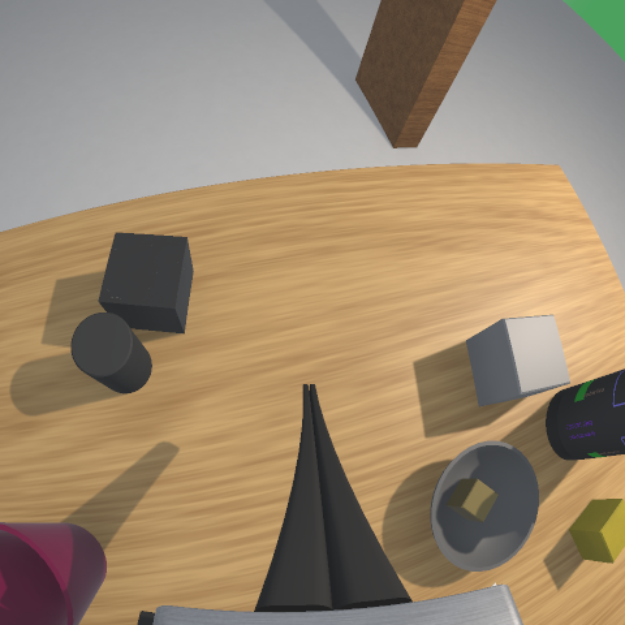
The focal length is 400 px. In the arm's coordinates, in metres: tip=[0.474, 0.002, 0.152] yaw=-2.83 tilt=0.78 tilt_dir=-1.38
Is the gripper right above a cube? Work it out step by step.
Cube: at (149, 281)
Going straight down, the gripper lands at: (290, 407)
Offset right in the picture ≈ -0.091 m
Offset up in the picture ≈ 0.066 m
Picture right, in the arm's axes = (cos(yaw), sin(yaw)) = (cos(-2.83), sin(-2.83)) = (-0.952, -0.307)
Picture up, in the arm's axes = (-sin(yaw), cos(yaw)) = (0.307, -0.952)
Move = offset right × picture right + offset up × picture up = -0.091 × (-0.952, -0.307) + 0.066 × (0.307, -0.952) = (0.107, -0.035) m
New position = tip + move = (0.474, 0.002) + (0.107, -0.035) = (0.581, -0.033) m
Distance to move = √(0.107² + (-0.035)²) = 0.113 m
Lined up (within 0.02 m)? 0.113 ≥ 0.02, so no
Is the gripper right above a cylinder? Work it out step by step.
Cylinder: at (111, 353)
Going straight down, the gripper lands at: (290, 407)
Offset right in the picture ≈ -0.106 m
Offset up in the picture ≈ 0.019 m
Picture right, in the arm's axes = (cos(yaw), sin(yaw)) = (cos(-2.83), sin(-2.83)) = (-0.952, -0.307)
Picture up, in the arm's axes = (-sin(yaw), cos(yaw)) = (0.307, -0.952)
Move = offset right × picture right + offset up × picture up = -0.106 × (-0.952, -0.307) + 0.019 × (0.307, -0.952) = (0.107, 0.014) m
New position = tip + move = (0.474, 0.002) + (0.107, 0.014) = (0.581, 0.016) m
Distance to move = √(0.107² + 0.014²) = 0.108 m
Lined up (within 0.02 m)? 0.108 ≥ 0.02, so no
